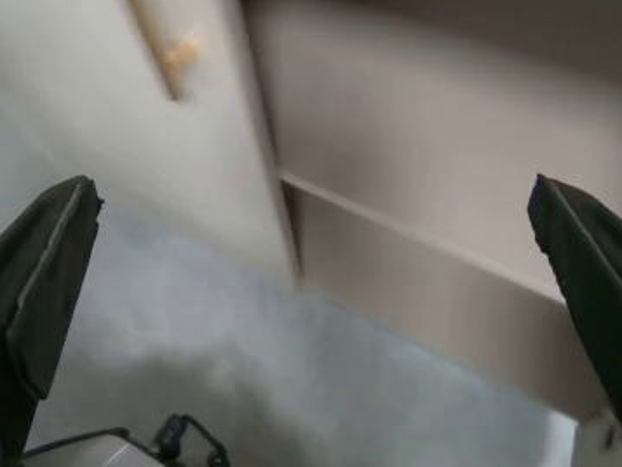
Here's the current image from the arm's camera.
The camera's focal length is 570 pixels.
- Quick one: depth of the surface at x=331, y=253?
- 75.8 centimeters
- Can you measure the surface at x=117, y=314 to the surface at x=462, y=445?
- 55.2 centimeters
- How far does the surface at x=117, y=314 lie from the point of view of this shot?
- 91.2 centimeters
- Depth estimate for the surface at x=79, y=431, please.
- 84.7 centimeters
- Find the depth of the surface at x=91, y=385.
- 87.3 centimeters
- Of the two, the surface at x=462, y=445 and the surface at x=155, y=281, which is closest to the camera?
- The surface at x=462, y=445
